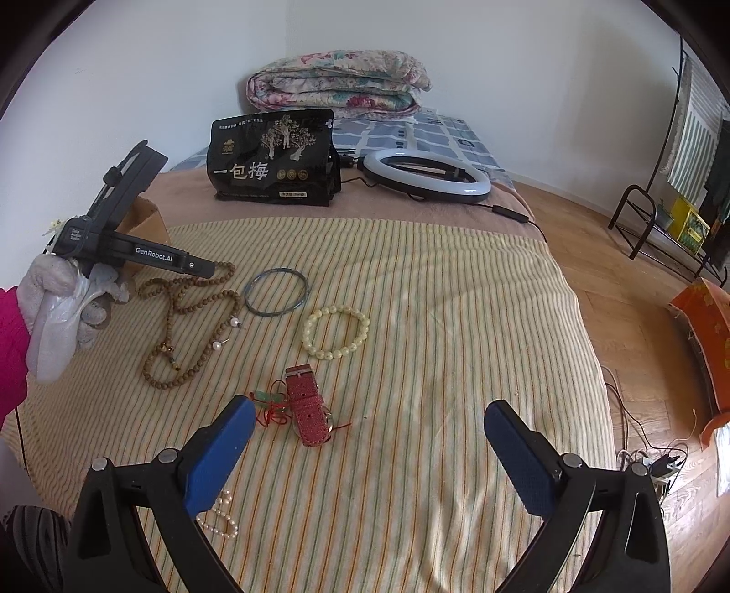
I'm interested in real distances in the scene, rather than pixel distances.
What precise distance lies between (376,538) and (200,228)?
0.45 meters

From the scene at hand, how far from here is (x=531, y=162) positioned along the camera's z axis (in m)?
1.30

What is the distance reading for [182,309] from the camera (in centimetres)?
25.9

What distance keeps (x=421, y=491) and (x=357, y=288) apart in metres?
0.20

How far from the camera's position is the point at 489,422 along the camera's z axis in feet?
0.32

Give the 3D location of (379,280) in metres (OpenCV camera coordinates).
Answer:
(0.013, -0.039, 0.299)

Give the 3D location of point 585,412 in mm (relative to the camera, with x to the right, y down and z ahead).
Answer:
(220, 96, 208)

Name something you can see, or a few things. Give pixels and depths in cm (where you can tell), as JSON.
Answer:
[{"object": "red watch", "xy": [308, 406], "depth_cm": 16.2}, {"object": "ring light", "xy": [424, 176]}, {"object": "small pearl strand", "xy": [219, 520]}]

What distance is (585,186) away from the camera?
4.188 ft

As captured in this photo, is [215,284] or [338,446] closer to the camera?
[338,446]

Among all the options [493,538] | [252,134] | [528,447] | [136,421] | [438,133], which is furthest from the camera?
[438,133]

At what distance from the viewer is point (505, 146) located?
1273mm

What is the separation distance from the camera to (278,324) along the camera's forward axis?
25.9 centimetres

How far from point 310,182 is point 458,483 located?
0.41 metres

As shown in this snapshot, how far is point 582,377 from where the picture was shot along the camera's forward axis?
0.764 ft

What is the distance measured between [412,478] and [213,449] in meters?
0.15

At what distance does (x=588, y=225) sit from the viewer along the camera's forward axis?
1182 mm

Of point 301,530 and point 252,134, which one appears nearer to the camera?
point 301,530
